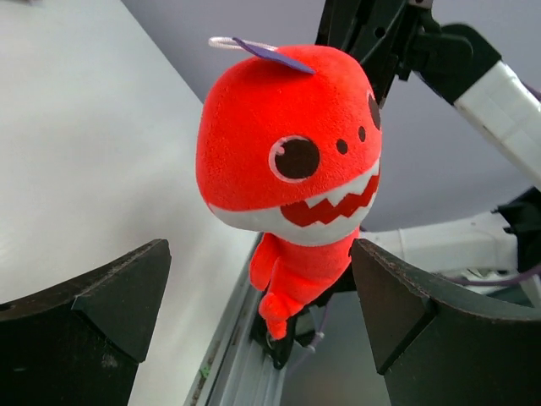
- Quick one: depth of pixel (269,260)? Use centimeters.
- 24 cm
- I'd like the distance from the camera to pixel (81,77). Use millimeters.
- 426 mm
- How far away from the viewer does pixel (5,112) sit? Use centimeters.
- 32 cm
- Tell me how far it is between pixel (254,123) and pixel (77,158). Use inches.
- 11 in
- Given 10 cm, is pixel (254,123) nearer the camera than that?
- No
